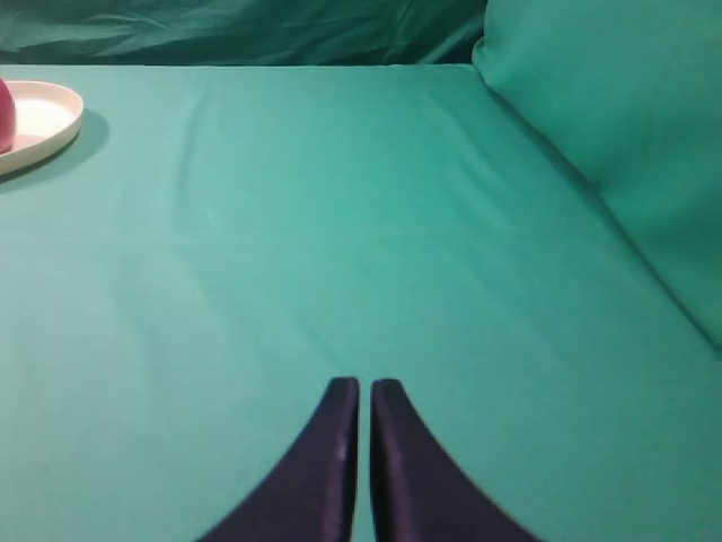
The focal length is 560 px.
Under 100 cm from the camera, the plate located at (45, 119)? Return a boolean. true
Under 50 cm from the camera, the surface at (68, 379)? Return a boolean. true
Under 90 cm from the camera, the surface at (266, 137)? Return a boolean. true
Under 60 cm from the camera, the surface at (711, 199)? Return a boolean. true
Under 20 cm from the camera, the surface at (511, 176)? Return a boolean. false
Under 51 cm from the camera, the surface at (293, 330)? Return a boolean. true
